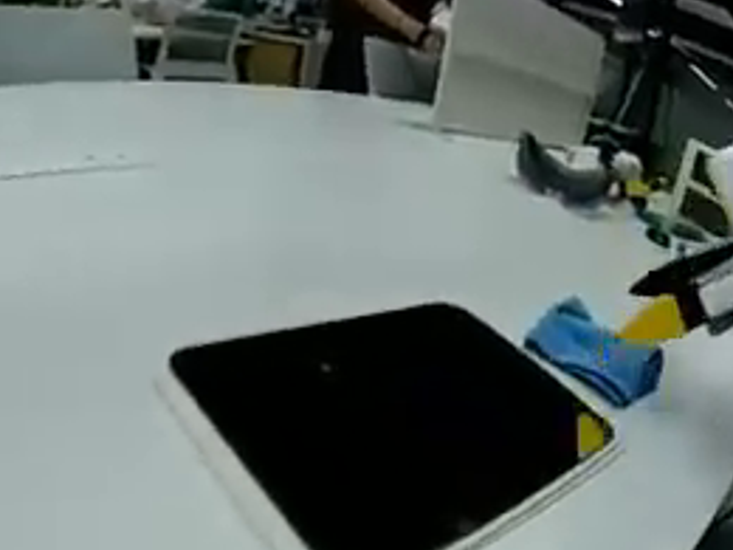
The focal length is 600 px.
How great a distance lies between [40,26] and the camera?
3.491 feet

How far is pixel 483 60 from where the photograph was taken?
1262mm

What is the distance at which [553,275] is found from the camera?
62.0 centimetres

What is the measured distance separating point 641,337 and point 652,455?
10.0cm

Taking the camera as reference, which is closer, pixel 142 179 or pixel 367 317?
pixel 367 317

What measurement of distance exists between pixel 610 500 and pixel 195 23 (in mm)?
3340

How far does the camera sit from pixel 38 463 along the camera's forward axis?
21.9 centimetres

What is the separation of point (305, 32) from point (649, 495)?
4762 millimetres

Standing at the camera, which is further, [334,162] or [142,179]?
[334,162]

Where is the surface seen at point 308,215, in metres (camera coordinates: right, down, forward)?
(-0.054, -0.058, 0.584)

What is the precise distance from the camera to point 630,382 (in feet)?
1.351

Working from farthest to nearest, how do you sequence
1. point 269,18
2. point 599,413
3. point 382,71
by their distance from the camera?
point 269,18
point 382,71
point 599,413

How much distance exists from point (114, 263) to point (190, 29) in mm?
3098

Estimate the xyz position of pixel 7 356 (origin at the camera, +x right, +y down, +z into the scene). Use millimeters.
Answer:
(-193, 39, 280)

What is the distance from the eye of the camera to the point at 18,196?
50.0 centimetres

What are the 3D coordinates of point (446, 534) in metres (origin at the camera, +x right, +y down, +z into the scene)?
(0.040, 0.109, 0.243)

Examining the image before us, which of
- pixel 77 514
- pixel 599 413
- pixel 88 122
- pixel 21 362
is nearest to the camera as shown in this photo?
pixel 77 514

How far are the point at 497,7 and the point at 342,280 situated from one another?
1.034 metres

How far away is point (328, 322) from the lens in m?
0.384

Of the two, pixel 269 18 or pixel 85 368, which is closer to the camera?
pixel 85 368

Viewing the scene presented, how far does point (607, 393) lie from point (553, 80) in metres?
1.261

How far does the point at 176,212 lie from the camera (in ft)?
1.712

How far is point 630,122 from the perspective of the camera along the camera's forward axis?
1943 mm
